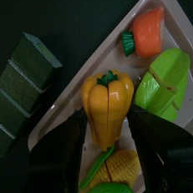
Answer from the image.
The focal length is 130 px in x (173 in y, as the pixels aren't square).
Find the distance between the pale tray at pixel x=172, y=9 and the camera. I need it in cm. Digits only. 13.5
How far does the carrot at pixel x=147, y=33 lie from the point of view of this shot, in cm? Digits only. 11.7
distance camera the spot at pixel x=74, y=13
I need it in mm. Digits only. 141
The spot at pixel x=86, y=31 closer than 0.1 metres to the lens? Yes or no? no
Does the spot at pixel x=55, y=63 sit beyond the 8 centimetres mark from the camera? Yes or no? yes
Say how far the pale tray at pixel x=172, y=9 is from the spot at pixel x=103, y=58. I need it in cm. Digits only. 8.2
